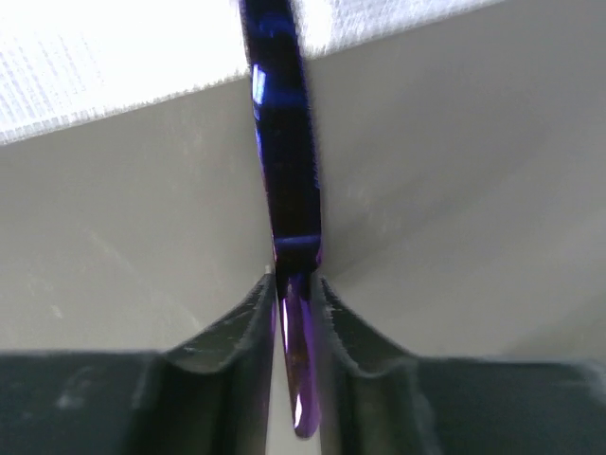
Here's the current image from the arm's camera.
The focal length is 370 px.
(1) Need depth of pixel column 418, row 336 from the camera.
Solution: about 16.5 cm
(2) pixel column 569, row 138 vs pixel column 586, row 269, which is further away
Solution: pixel column 586, row 269
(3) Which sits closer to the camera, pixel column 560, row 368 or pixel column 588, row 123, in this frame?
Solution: pixel column 560, row 368
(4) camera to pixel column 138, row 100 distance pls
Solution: about 12.1 cm
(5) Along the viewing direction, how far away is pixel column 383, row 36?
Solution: about 11.4 cm
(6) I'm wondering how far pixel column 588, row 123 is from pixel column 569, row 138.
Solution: about 0.7 cm
